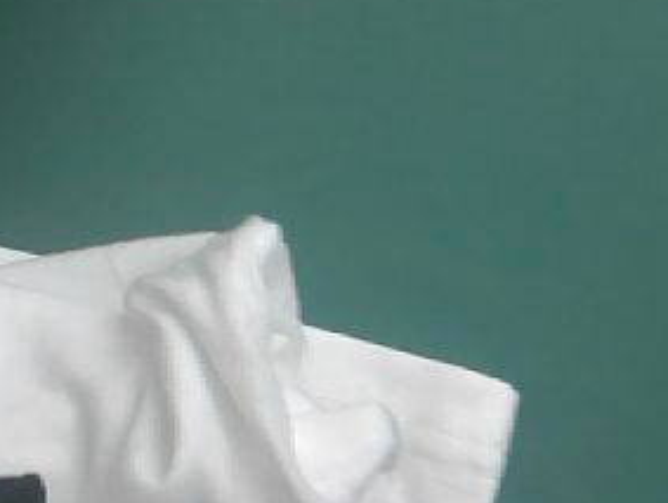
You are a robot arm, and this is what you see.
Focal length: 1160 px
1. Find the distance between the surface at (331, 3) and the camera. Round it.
12 inches.
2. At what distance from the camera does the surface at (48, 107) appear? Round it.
11 inches.
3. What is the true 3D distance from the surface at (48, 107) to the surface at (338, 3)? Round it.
3 inches.
